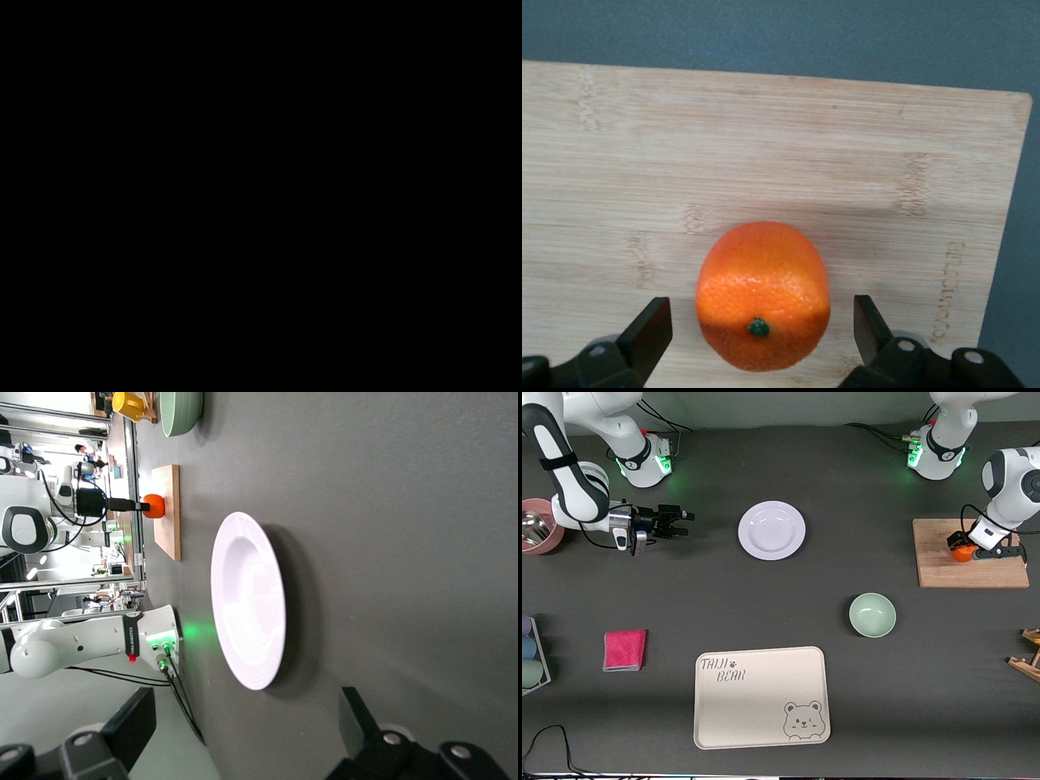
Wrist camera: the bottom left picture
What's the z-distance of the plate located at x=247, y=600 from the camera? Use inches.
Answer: ~17.1 in.
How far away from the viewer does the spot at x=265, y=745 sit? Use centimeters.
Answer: ~44.6 cm.
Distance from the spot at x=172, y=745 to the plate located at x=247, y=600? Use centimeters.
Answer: ~53.2 cm.
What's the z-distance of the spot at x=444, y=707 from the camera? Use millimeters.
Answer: ~198 mm.
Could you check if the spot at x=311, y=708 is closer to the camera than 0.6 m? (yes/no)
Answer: Yes.
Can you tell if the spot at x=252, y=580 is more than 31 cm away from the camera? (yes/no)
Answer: Yes.
